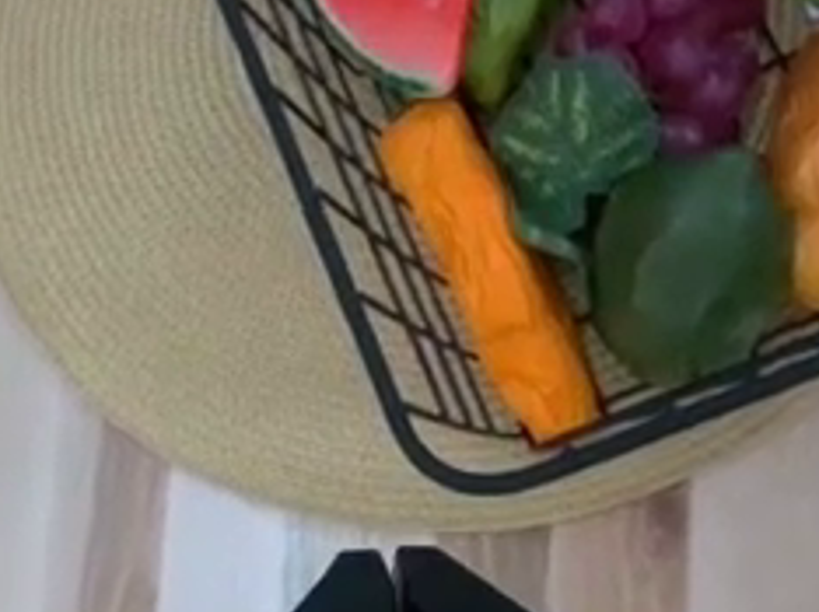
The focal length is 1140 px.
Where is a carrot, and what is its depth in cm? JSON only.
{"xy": [435, 162], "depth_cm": 36.4}
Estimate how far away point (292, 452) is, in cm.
39.3
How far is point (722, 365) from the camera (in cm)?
34.2
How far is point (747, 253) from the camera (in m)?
0.323
